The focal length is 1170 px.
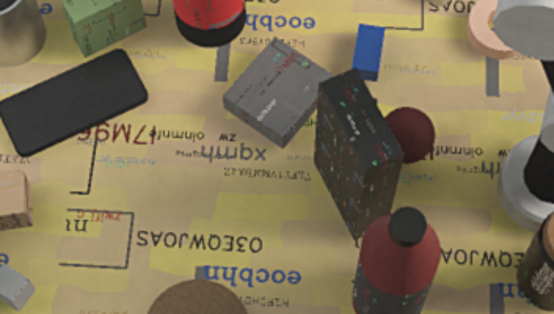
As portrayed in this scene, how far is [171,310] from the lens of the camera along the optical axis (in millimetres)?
1115

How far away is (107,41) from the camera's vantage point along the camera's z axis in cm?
122.5

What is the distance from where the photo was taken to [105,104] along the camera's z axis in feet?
3.93

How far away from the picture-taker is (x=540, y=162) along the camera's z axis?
107.3 cm
